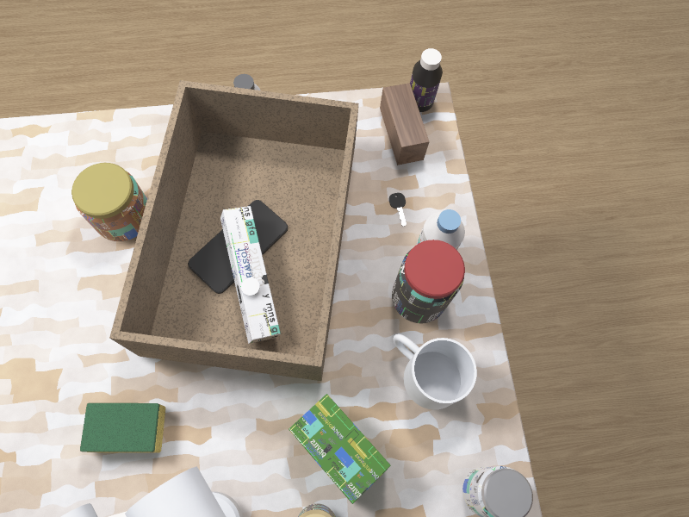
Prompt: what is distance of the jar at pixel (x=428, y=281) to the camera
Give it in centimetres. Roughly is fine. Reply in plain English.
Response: I'd estimate 73 cm.

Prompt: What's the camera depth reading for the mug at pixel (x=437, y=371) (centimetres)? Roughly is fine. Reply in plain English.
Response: Its depth is about 82 cm.

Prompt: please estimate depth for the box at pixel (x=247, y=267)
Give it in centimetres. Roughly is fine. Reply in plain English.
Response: Somewhere near 81 cm.

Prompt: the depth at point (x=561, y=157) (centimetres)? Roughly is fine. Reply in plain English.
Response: Maybe 177 cm.

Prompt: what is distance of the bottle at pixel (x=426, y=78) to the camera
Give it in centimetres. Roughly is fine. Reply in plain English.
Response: I'd say 89 cm.

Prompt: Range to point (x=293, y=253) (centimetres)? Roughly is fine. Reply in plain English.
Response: Looks like 87 cm.

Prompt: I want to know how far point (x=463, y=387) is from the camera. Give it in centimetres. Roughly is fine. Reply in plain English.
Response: About 79 cm.

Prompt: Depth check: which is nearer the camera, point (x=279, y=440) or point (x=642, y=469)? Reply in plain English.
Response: It's point (x=279, y=440).

